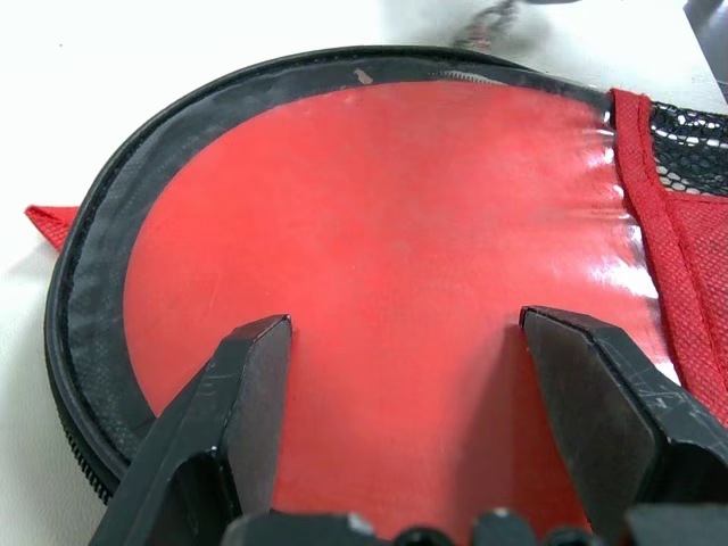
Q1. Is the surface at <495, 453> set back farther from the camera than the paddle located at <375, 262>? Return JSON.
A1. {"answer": false}

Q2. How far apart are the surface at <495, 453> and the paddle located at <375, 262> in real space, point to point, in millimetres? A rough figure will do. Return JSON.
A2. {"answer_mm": 55}

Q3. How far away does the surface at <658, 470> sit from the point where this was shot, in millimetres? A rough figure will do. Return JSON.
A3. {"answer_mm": 60}

